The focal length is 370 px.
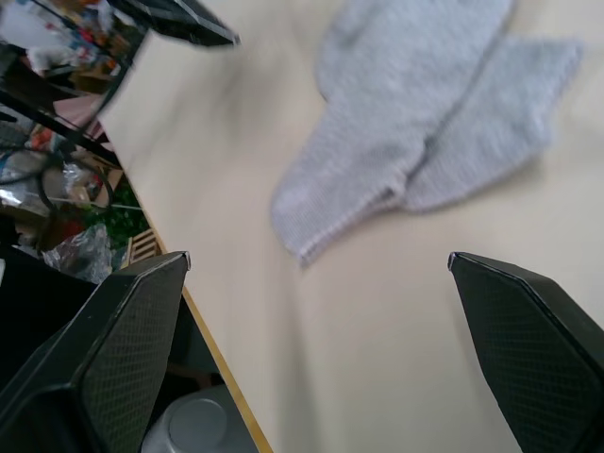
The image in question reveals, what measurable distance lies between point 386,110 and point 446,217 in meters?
0.07

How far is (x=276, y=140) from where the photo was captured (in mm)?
244

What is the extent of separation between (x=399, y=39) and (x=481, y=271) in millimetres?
161

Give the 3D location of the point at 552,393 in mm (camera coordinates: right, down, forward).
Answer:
(44, 29, 63)

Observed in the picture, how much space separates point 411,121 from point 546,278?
11.4 centimetres

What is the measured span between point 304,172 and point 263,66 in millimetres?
139

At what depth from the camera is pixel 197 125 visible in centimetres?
34.1

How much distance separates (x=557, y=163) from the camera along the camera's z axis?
0.405 ft

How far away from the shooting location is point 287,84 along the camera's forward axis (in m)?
0.27

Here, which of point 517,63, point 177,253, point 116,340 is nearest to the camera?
point 116,340

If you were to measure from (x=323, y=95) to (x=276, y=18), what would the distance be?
14.0 cm

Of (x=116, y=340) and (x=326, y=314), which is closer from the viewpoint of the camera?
(x=116, y=340)

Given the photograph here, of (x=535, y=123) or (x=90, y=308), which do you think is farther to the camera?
(x=535, y=123)

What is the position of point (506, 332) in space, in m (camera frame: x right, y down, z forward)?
(0.043, 0.023, 0.076)

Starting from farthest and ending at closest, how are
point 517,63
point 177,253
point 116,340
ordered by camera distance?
1. point 517,63
2. point 177,253
3. point 116,340

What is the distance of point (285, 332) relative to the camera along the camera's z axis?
0.18 m

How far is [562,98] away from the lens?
130 millimetres

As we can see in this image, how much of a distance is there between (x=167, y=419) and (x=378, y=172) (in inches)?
10.77

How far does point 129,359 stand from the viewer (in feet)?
0.21

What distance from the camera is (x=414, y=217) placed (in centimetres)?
15.1

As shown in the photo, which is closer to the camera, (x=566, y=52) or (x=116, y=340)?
(x=116, y=340)

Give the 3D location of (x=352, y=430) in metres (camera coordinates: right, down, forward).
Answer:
(0.019, 0.077, 0.136)

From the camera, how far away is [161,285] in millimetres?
82
